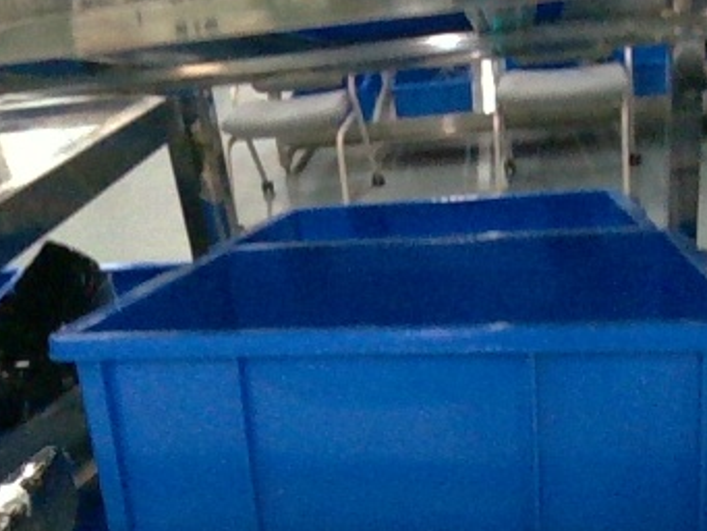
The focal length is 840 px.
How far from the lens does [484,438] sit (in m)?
0.531

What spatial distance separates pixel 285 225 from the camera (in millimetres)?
1175

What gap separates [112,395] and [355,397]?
172 millimetres

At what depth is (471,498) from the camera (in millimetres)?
545

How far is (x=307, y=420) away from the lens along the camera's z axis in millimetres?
552

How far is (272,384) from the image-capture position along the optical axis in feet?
1.799

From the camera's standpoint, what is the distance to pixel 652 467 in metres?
0.515

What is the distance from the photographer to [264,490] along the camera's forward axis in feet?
1.885

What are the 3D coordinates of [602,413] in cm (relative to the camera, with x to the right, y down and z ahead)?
(15.3, 9.1, 51.1)

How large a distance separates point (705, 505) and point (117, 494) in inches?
15.65

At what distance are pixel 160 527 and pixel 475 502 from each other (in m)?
0.228

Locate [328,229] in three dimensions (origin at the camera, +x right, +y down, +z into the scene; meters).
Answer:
(-0.036, -0.054, 1.224)

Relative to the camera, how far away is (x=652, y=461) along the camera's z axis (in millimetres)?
514

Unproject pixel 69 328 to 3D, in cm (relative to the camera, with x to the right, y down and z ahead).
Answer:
(-20.4, 4.5, 59.9)

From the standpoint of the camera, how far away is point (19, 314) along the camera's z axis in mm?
1110
